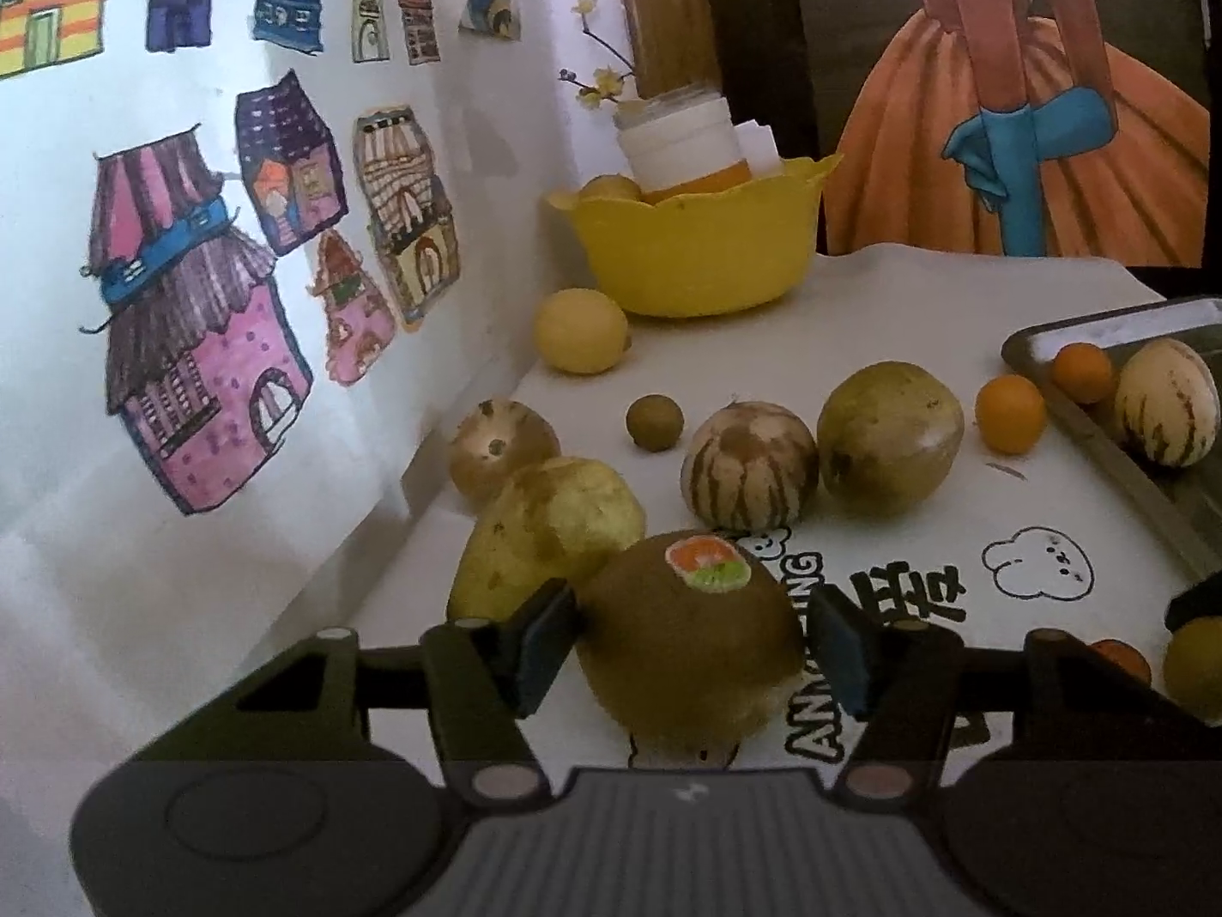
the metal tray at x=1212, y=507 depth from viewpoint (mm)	196
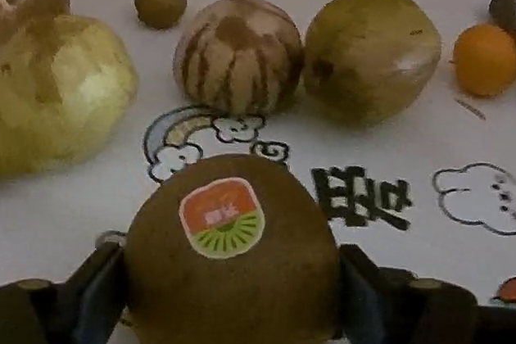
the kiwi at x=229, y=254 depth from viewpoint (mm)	131
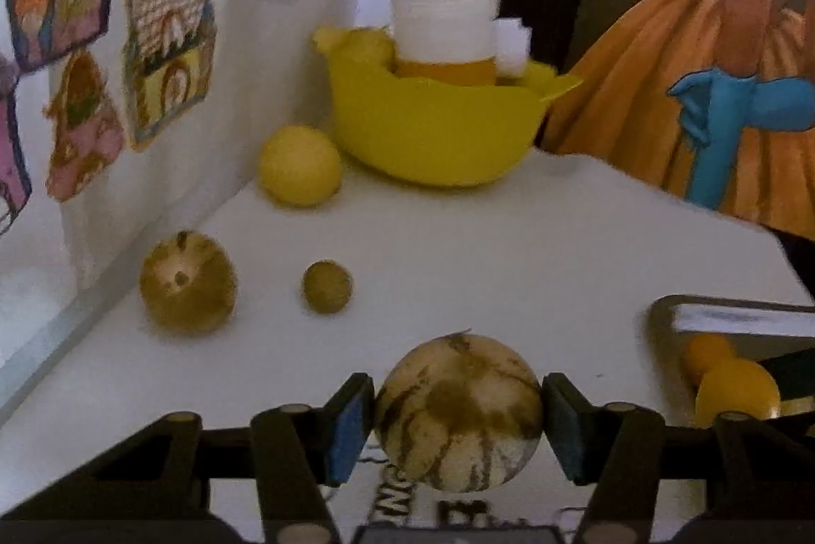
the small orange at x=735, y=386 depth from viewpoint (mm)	164
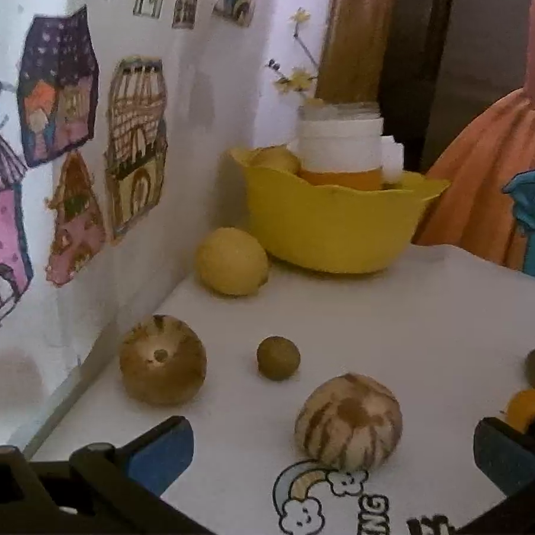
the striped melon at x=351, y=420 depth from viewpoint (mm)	199
